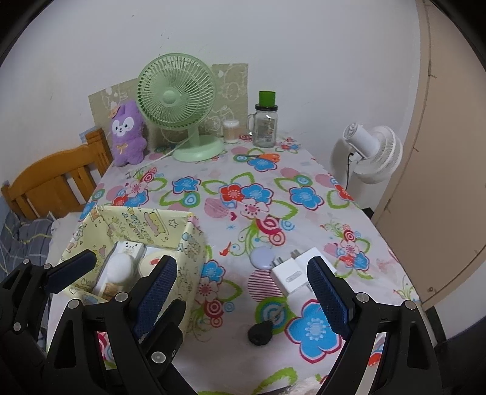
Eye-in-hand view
Between the white puffy ball seen at (120, 266) and the green lid seen at (267, 98), how far is it?
a. 99.2 centimetres b. 55.5 centimetres

b.

Between the green desk fan seen at (178, 100) and the purple plush bunny seen at (128, 134), how far is it?
a. 40.6 centimetres b. 9.2 centimetres c. 15.1 centimetres d. 24.7 centimetres

d.

Between the white square charger plug seen at (291, 269) and the flower-print table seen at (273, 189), how far is it?
a. 14.3 centimetres b. 21.9 centimetres

b.

Between the white rectangular packet seen at (128, 252) and the small lilac round disc seen at (262, 257), how far is it?
a. 22.5 centimetres b. 15.7 centimetres c. 32.2 centimetres d. 46.2 centimetres

a.

is the small lilac round disc over 2.5 centimetres wide
a. No b. Yes

b.

Estimate the camera's range to the green desk fan.
a. 37.3 centimetres b. 16.9 centimetres

a.

